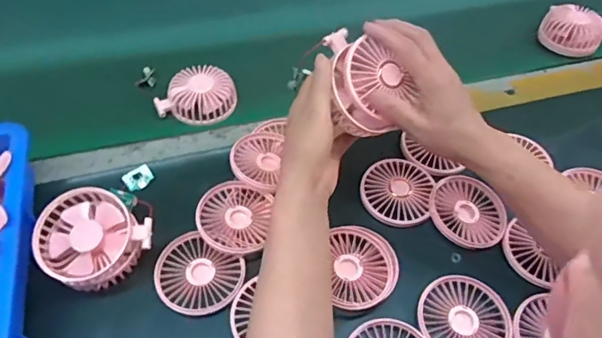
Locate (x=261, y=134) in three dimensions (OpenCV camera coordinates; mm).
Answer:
(-48, -42, 576)

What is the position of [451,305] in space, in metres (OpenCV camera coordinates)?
(0.151, 0.137, 0.477)

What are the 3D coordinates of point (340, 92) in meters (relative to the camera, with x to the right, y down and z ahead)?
(0.038, -0.073, 0.454)

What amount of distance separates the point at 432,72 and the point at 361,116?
74 millimetres

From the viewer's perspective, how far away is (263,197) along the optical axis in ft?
1.74

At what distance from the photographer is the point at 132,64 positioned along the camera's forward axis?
2.289 feet

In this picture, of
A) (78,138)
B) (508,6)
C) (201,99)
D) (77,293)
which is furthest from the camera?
(508,6)

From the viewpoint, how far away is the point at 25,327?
433mm

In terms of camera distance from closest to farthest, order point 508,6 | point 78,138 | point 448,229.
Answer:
point 448,229 → point 78,138 → point 508,6

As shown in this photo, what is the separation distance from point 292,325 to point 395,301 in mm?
130

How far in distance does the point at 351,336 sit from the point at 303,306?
84mm

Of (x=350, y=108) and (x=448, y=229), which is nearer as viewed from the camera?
(x=350, y=108)

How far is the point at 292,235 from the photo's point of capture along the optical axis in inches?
16.22

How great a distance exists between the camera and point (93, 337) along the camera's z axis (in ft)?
1.48

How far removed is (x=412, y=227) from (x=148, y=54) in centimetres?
45.5

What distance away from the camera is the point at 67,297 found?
455 millimetres

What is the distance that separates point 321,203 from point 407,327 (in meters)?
0.15

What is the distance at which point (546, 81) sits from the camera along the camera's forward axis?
2.202 ft

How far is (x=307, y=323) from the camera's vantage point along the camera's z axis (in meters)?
0.40

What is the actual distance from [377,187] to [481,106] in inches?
8.34

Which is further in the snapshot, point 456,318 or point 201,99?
point 201,99

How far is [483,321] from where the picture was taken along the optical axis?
0.47 meters

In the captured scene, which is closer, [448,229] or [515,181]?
[515,181]
